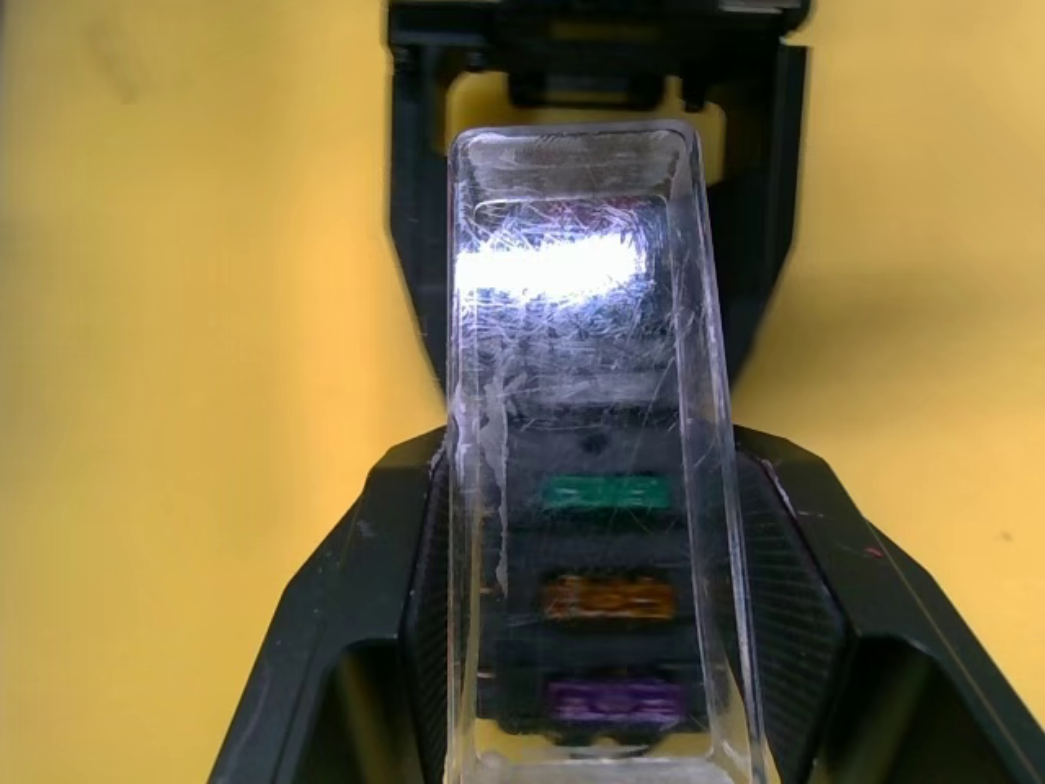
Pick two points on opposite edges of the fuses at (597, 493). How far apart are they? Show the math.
Real span ≈ 1.8 cm
Edges: (542, 493), (668, 493)
Span in pixels = 668 − 542 = 126 px
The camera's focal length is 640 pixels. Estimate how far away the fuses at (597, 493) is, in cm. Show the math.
Depth = focal length × real span ÷ span in pixels = 640 × 1.8 ÷ 126 = 9.1 cm
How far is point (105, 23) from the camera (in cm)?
16.1
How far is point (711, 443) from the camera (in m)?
0.091
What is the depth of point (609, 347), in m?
0.096
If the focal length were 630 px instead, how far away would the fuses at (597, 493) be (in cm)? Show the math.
Depth = focal length × real span ÷ span in pixels = 630 × 1.8 ÷ 126 = 9.0 cm
